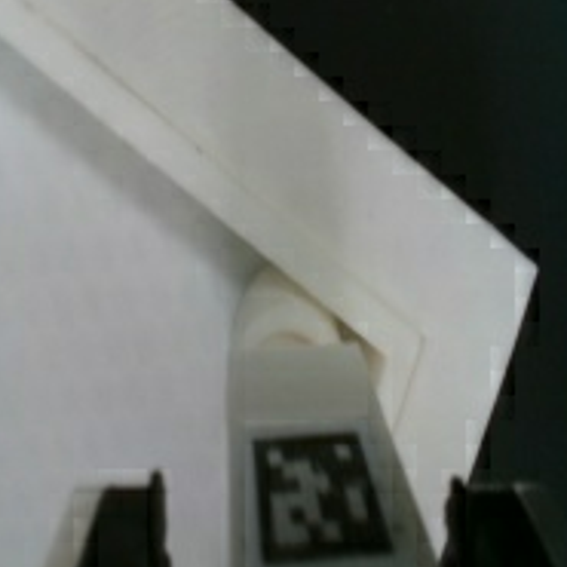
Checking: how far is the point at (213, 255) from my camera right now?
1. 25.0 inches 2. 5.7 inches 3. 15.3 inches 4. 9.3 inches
2
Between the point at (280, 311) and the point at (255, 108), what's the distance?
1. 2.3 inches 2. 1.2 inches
2
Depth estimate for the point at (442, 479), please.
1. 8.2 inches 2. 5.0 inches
2
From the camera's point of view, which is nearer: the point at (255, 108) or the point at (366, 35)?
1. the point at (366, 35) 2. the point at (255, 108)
2
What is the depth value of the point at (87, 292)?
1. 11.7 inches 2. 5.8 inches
2
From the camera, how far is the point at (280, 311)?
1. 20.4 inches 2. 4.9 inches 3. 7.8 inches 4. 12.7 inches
2
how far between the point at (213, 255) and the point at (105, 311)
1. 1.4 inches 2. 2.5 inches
1
